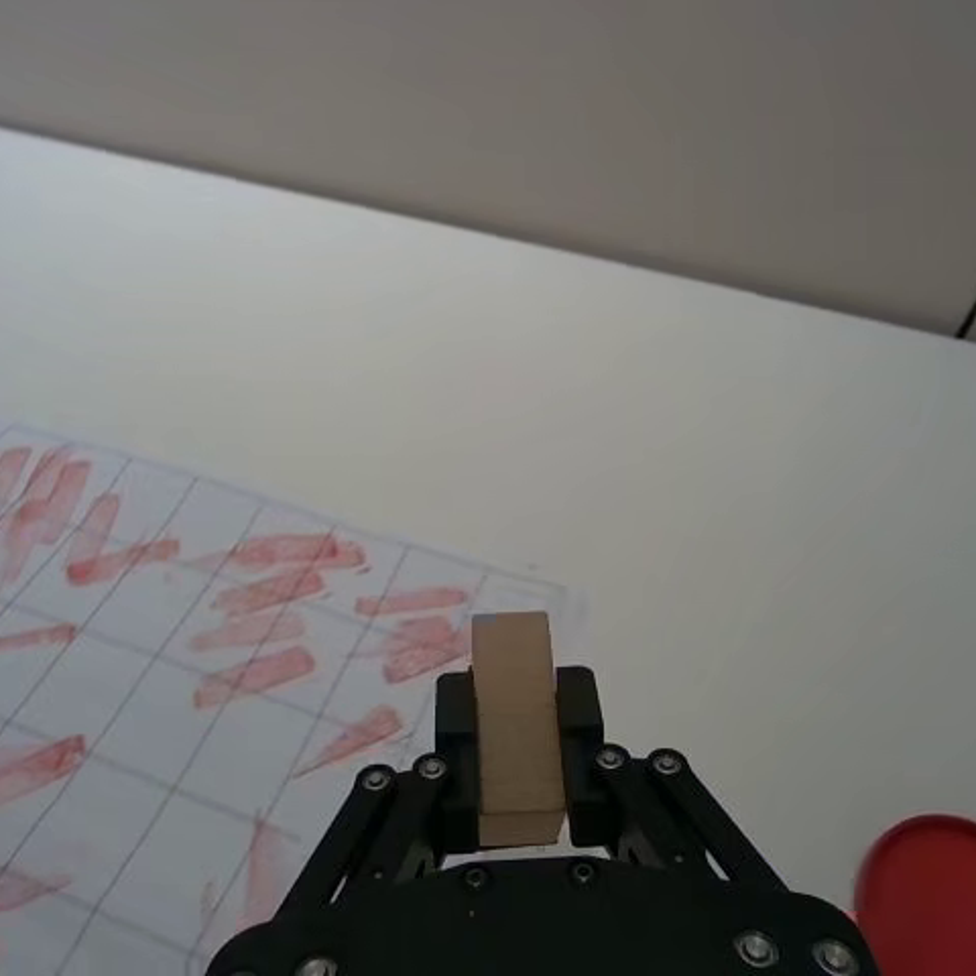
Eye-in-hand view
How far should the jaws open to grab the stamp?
Approx. 1.6 centimetres
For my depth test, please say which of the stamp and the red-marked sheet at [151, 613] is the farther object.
The red-marked sheet
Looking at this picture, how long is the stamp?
Approx. 4.6 centimetres
